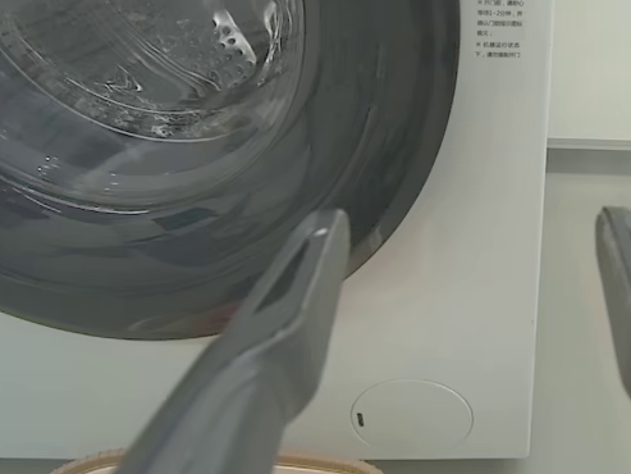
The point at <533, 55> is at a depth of 38.1cm.
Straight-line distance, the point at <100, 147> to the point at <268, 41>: 15.9cm.
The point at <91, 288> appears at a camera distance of 52.8cm.
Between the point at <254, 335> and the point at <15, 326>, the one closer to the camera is the point at <254, 335>.
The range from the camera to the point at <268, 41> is 45.5cm.
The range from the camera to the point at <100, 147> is 52.8cm.
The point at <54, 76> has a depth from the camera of 52.8cm.
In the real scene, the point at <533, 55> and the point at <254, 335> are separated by 35.0cm, point to point.
